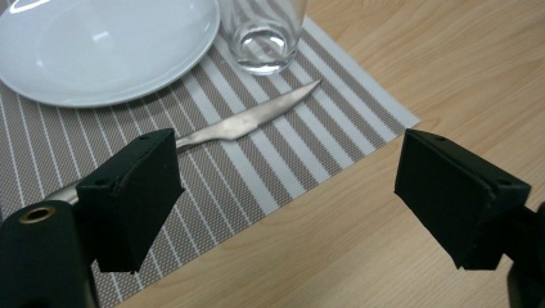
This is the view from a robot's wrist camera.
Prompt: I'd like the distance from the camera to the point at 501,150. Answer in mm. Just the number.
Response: 226

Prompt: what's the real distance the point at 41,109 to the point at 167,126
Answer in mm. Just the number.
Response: 109

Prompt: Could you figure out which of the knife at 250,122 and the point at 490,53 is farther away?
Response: point at 490,53

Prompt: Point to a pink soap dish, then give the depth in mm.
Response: not in this picture

